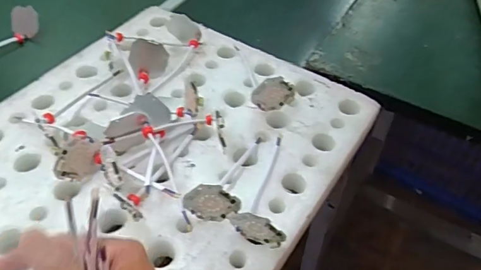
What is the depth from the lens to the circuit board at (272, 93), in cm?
51.7
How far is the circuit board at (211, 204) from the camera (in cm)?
40.7
